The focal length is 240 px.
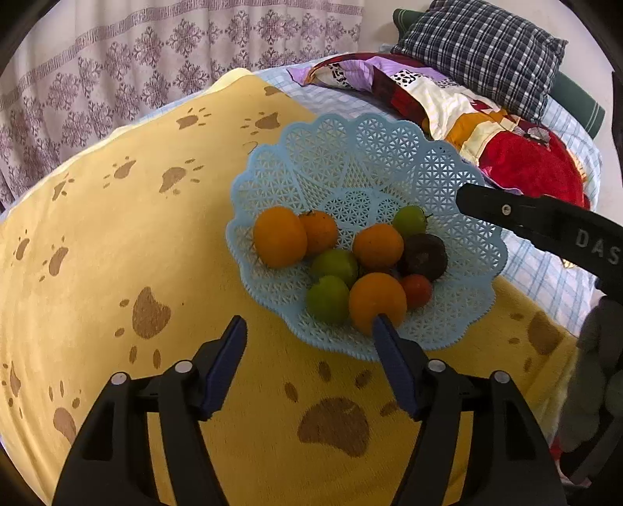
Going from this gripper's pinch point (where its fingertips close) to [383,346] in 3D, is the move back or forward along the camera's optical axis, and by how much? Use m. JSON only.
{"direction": "back", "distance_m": 0.034}

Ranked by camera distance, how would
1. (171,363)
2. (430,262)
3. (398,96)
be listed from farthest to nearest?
(398,96), (430,262), (171,363)

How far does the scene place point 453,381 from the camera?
0.203ft

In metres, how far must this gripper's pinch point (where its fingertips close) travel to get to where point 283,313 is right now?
0.015

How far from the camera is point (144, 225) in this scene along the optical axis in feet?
0.664

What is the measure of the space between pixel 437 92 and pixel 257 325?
0.428 m

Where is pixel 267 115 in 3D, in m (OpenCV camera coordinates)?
(-0.063, -0.215, 0.315)

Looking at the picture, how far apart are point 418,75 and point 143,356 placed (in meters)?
0.535

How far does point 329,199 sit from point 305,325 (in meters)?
0.136

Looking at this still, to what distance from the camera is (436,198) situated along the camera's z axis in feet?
0.672

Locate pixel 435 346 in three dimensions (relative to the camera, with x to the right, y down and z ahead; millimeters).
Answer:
(70, 50, 114)

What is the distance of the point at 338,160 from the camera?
22.6 cm

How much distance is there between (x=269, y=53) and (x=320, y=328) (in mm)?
917

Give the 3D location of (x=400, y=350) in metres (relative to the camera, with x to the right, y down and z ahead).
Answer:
(0.035, 0.036, 0.083)

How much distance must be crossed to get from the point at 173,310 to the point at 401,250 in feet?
0.586

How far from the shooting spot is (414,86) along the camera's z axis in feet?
0.965

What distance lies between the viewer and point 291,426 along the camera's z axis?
12.2 centimetres

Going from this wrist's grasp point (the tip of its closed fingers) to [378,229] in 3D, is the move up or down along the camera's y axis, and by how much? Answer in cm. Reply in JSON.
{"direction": "up", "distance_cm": 5.5}

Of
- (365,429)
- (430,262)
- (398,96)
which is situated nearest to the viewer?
(365,429)

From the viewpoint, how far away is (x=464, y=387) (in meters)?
0.064

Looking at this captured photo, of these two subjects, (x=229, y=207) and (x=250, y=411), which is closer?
(x=250, y=411)

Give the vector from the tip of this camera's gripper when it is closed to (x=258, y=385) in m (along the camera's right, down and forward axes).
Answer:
(-0.032, 0.048, 0.007)

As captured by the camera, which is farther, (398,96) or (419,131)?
(398,96)

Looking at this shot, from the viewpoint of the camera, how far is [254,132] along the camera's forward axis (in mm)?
291

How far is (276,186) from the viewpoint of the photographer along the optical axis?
0.659 feet

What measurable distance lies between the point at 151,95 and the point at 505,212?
2.738 feet
